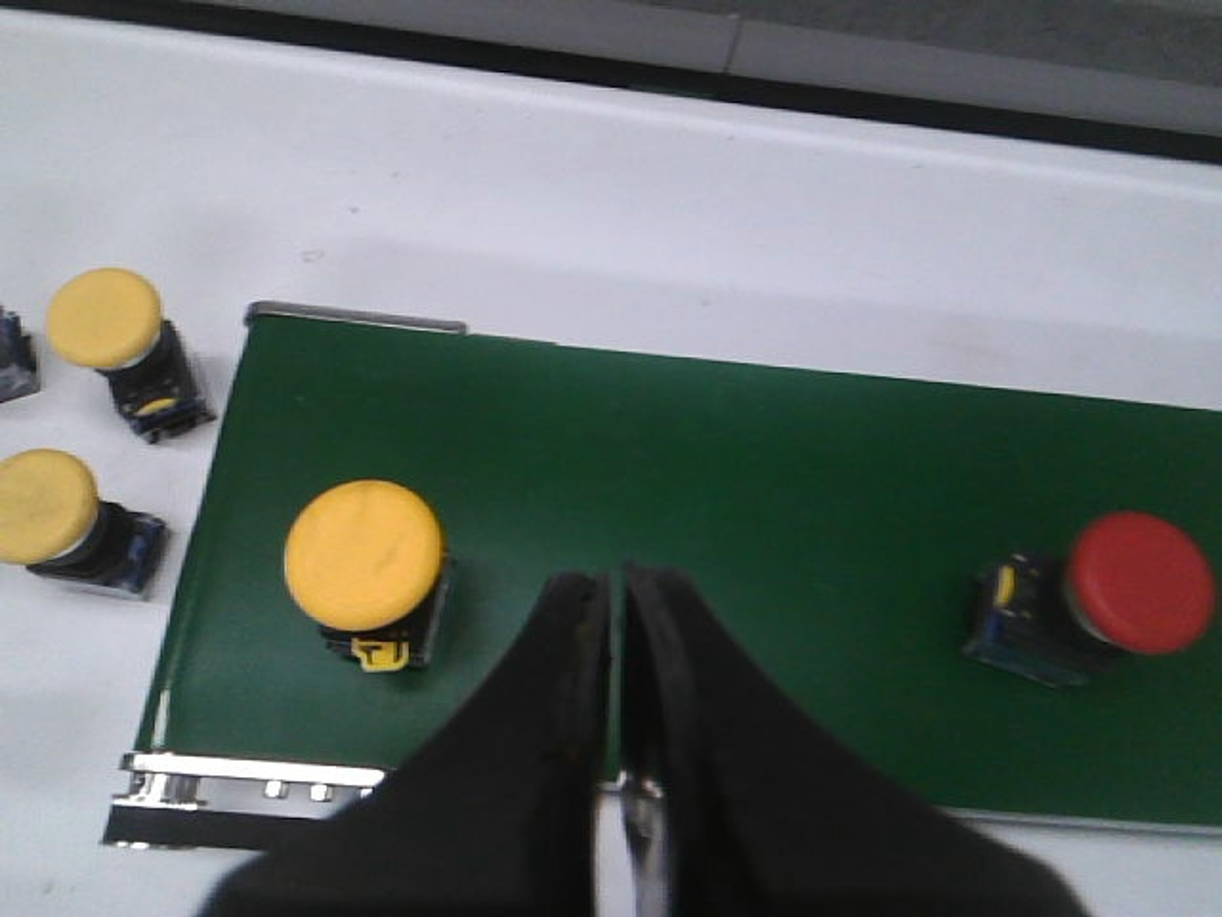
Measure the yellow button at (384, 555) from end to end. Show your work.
Physical size ≈ 4.2 cm
Endpoints: (285, 555), (442, 555)
Size in the image = 442 − 285 = 157 px
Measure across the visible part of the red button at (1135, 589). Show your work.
Physical size ≈ 3.9 cm
Endpoints: (1096, 629), (1188, 537)
Size in the image = √((1188 − 1096)² + (629 − 537)²) = 130 px
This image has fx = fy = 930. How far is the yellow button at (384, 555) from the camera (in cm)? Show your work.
Distance from the camera = focal length × physical size ÷ size in the image = 930 × 4.2 ÷ 157 = 24.9 cm
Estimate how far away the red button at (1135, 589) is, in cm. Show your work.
Distance from the camera = focal length × physical size ÷ size in the image = 930 × 3.9 ÷ 130 = 27.9 cm
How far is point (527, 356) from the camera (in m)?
0.34
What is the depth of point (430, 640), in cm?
29.1
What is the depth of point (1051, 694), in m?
0.31
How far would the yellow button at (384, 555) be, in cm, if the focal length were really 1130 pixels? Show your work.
Distance from the camera = focal length × physical size ÷ size in the image = 1130 × 4.2 ÷ 157 = 30.2 cm
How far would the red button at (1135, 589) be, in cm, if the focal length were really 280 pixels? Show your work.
Distance from the camera = focal length × physical size ÷ size in the image = 280 × 3.9 ÷ 130 = 8.4 cm
